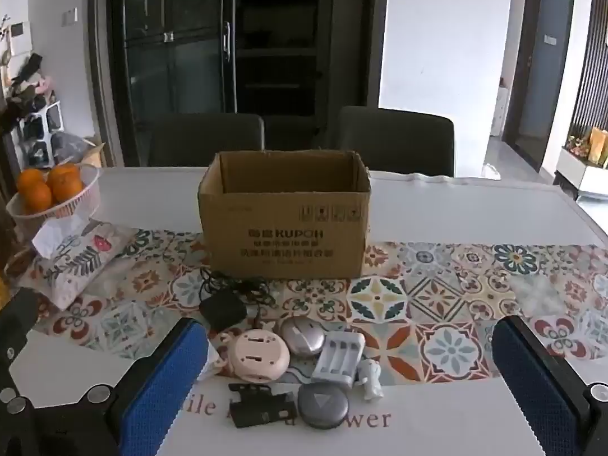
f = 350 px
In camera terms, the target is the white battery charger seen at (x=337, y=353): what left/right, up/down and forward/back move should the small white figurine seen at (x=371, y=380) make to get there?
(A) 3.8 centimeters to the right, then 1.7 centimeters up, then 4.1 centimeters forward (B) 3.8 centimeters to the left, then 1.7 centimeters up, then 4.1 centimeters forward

B

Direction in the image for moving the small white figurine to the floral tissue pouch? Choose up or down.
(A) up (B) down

A

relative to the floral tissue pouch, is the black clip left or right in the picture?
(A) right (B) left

A

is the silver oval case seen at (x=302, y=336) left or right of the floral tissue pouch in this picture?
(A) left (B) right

B

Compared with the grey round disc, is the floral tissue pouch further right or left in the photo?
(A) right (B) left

B

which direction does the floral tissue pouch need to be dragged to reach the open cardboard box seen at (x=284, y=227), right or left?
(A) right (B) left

A

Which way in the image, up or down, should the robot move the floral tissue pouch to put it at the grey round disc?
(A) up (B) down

B

